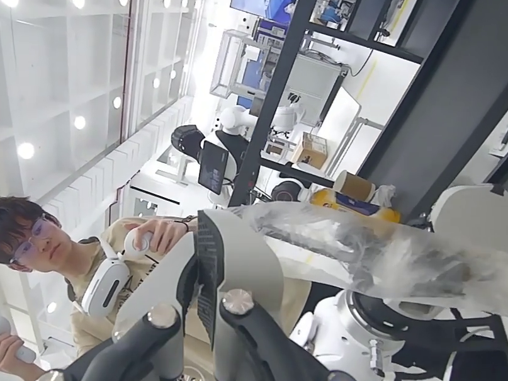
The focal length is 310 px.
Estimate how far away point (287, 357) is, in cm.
7.2
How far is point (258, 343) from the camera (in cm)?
7.6
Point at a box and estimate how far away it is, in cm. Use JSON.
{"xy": [312, 151], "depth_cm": 154.7}
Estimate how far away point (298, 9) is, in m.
0.416
